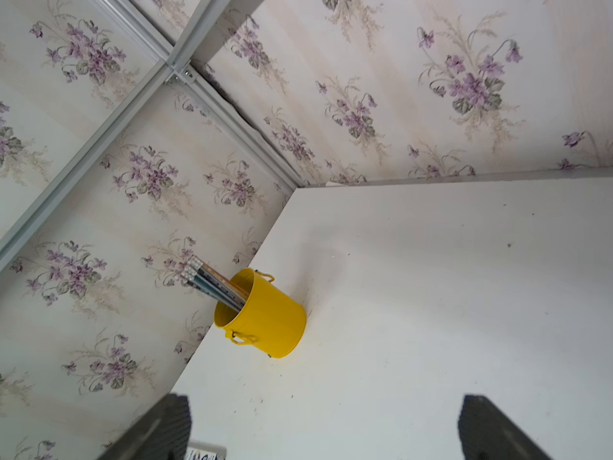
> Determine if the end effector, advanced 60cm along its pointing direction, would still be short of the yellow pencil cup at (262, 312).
no
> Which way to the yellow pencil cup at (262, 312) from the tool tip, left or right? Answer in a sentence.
From the hand's current position, the yellow pencil cup at (262, 312) is to the left.
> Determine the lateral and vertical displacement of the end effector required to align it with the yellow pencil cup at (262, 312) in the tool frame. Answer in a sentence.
In the end effector's frame, pointing the fingers straight at the yellow pencil cup at (262, 312) calls for a shift of 8.4cm to the left and 23.0cm down.
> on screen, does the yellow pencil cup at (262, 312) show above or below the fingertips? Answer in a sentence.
The yellow pencil cup at (262, 312) appears above the fingertips in the photo.
